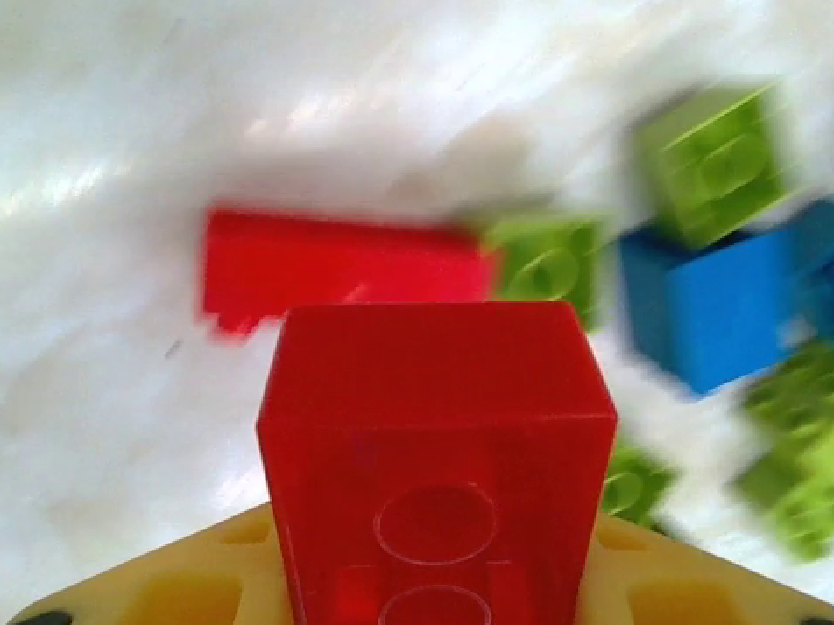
- Viewed in portrait after an anticlockwise quarter-turn, does the blue brick at pixel (710,308) lie toward the top or bottom?
= top
- If the gripper were lined up over the red lego at pixel (437,436) but meant to reach the blue brick at pixel (710,308), which way should it shift in the image, right or left?
= right
- In a depth map from this camera where larger values mean farther, would the red lego at pixel (437,436) have a smaller value than the blue brick at pixel (710,308)?
= yes
